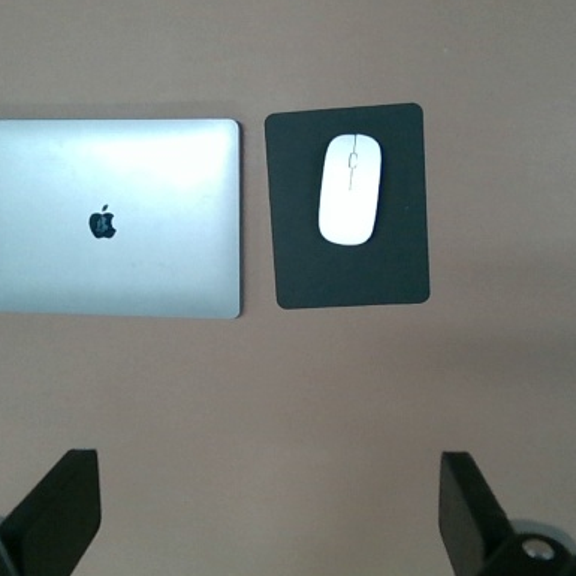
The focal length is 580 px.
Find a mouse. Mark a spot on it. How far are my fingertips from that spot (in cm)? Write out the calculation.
Where the fingertips would meet: at (269, 481), depth ≈ 16.4 cm
Mouse: at (346, 187), depth ≈ 59.0 cm
Ahead = object depth - fingertip depth = 59.0 - 16.4 = 42.6 cm
Right of the fingertips ≈ 5.2 cm
Down from the fingertips ≈ -13.8 cm
Total distance = √(ahead² + right² + down²) = √(42.6² + 5.2² + (-13.8)²) = 45.1 cm
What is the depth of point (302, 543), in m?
0.666
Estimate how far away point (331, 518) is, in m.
0.660
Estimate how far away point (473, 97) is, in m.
0.587
